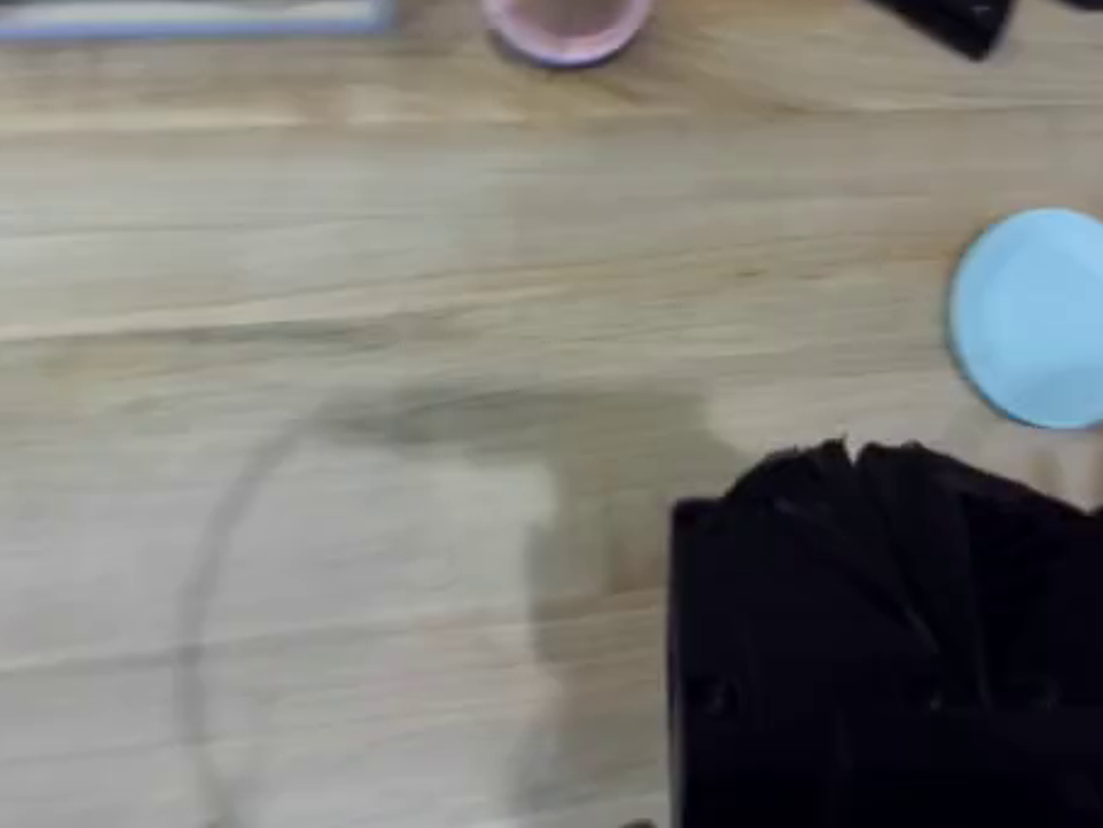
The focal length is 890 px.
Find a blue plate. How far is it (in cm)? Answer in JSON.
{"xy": [1055, 295], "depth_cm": 46.2}
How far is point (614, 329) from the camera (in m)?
0.43
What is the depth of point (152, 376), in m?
0.39
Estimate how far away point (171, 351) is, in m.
0.39
